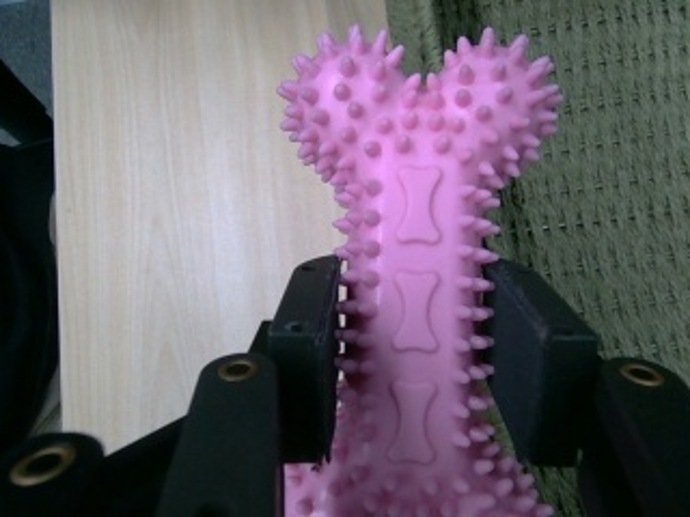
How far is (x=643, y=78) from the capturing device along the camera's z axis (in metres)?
0.28

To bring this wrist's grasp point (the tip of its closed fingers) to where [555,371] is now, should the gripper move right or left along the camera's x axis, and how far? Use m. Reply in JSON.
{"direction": "right", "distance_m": 0.016}

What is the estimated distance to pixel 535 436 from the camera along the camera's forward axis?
0.225 feet

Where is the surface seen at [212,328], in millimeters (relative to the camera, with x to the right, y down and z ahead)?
(-82, 43, 294)

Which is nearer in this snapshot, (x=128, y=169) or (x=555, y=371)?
(x=555, y=371)

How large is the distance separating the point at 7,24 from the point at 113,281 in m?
1.28

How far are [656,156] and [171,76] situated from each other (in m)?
0.32

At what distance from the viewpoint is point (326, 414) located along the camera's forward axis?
2.76 inches

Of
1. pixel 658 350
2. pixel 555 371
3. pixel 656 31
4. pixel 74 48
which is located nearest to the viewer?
pixel 555 371

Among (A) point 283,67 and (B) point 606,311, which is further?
(A) point 283,67

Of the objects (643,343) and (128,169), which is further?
(128,169)

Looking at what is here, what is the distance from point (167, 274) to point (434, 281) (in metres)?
0.26

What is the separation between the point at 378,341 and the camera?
0.259 feet

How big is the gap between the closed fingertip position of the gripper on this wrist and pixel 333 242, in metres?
0.18

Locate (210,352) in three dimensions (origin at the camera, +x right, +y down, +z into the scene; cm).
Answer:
(-8.2, 5.8, 29.1)

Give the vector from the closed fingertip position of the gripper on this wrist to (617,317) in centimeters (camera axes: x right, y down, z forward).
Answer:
(14.2, 2.7, 14.8)

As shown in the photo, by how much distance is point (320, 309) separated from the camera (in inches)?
2.88

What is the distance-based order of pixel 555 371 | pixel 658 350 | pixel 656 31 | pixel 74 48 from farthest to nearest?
1. pixel 74 48
2. pixel 656 31
3. pixel 658 350
4. pixel 555 371

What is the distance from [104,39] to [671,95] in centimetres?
38.6

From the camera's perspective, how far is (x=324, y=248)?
29.4cm

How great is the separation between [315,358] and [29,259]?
40.8 cm

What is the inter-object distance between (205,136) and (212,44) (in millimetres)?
71

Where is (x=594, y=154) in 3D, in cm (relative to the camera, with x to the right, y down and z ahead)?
(15.2, -6.4, 28.0)

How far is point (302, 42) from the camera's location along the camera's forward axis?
0.33m

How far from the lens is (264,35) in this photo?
12.97 inches

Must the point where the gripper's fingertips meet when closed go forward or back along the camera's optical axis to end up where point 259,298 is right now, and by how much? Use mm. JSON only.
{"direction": "forward", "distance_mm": 182}

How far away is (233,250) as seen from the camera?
30.2 centimetres
